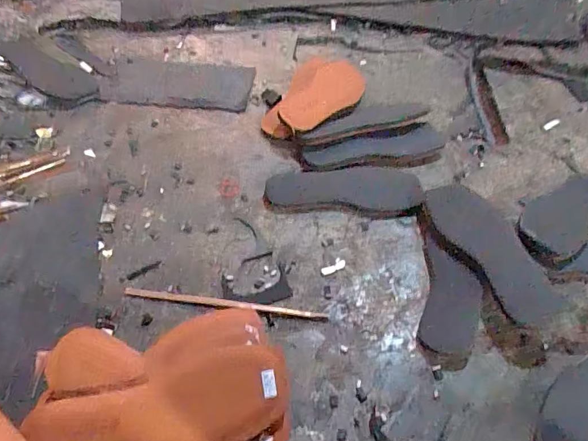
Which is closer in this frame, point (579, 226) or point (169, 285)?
point (169, 285)

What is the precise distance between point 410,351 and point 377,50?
66.6cm

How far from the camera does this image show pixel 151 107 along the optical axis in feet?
2.57

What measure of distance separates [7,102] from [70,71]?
124mm

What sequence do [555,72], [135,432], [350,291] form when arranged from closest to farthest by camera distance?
[135,432] < [350,291] < [555,72]

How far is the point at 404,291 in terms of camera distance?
1.765ft

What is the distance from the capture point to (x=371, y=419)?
0.44 metres

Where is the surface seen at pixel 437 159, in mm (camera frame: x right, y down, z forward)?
(236, -99, 685)

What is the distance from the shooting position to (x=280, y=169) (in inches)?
26.82

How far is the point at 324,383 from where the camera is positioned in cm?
46.3

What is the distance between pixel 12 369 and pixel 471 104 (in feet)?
2.68

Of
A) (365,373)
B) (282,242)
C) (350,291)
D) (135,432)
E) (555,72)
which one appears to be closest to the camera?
(135,432)

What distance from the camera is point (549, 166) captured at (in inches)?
27.47

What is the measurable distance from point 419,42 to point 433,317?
25.30 inches

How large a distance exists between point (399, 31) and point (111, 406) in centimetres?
89.1

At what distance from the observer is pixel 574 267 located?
1.822 ft

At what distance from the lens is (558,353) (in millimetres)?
477

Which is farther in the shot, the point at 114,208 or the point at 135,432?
the point at 114,208

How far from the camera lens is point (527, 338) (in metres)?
0.49

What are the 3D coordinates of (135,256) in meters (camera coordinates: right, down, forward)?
(-0.214, 0.048, 0.576)

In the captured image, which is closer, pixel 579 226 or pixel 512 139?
pixel 579 226

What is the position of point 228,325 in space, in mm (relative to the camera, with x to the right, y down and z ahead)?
(-73, 117, 470)

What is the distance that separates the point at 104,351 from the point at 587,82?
964mm
